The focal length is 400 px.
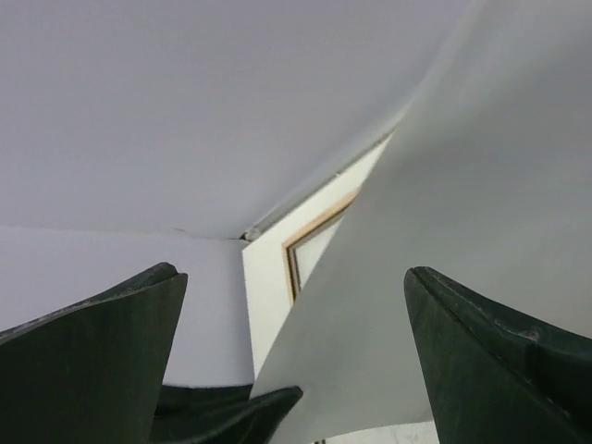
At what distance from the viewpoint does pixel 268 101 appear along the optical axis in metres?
0.600

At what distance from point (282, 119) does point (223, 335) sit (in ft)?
1.886

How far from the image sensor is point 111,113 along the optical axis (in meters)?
0.578

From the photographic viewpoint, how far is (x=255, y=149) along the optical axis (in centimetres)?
71.6

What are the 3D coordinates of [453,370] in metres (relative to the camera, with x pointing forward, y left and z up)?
(0.104, -0.041, -0.039)

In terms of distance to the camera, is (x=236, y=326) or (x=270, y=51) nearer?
(x=270, y=51)

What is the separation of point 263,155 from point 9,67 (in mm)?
391

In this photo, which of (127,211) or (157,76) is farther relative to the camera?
(127,211)

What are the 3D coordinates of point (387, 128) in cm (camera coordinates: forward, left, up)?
(67.3, -15.3, 15.8)

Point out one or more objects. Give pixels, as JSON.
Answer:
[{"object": "pale sheet", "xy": [485, 204]}]

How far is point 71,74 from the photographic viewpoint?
19.84 inches

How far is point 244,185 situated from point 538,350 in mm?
782

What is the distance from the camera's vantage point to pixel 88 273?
0.871m

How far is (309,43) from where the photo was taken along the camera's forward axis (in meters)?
0.508

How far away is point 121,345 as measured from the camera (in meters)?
0.100

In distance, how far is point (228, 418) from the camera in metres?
0.279

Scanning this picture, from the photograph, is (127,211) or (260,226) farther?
(260,226)

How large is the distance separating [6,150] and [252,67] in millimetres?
413
